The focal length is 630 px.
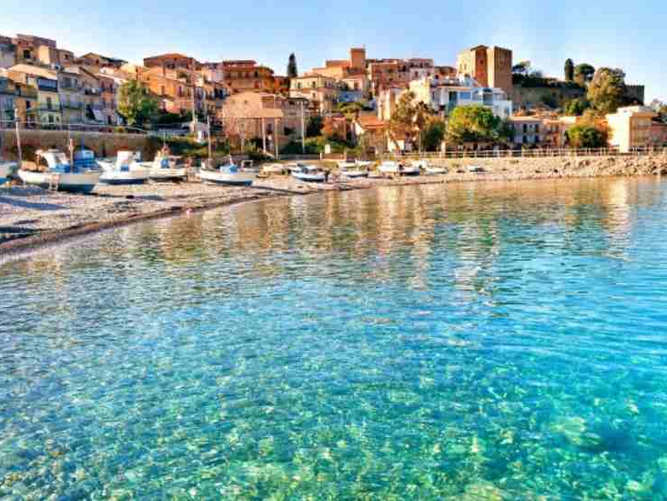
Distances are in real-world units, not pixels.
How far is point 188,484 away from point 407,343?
6.20 meters

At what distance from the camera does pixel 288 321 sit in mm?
14977

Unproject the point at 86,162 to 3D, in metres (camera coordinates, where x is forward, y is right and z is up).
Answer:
(60.92, -23.75, 8.46)

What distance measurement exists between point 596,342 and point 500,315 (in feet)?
8.38

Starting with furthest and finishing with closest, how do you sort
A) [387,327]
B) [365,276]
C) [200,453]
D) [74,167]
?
[74,167] > [365,276] > [387,327] > [200,453]

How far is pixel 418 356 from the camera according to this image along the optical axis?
12163mm

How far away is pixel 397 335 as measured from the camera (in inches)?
535

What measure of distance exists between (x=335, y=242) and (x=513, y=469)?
20501 millimetres

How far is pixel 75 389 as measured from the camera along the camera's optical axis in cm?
1097

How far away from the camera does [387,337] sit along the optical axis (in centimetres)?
1350

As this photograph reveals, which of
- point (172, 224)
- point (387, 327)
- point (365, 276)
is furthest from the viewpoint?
point (172, 224)

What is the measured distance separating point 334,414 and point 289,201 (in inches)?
1709

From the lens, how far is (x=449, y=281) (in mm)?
19044

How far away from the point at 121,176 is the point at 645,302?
47.9 metres

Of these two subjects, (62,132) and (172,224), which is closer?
(172,224)

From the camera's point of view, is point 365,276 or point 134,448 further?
point 365,276

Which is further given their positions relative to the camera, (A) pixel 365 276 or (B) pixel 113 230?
(B) pixel 113 230

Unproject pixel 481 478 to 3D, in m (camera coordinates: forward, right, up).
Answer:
(7.74, 1.82, -2.79)

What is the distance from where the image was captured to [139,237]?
30.9 m

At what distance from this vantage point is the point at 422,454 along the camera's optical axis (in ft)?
27.5

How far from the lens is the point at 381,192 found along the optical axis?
62184mm

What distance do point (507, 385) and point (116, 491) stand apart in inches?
249

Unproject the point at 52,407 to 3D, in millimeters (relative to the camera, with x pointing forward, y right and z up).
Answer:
(10183, -4526, -2527)
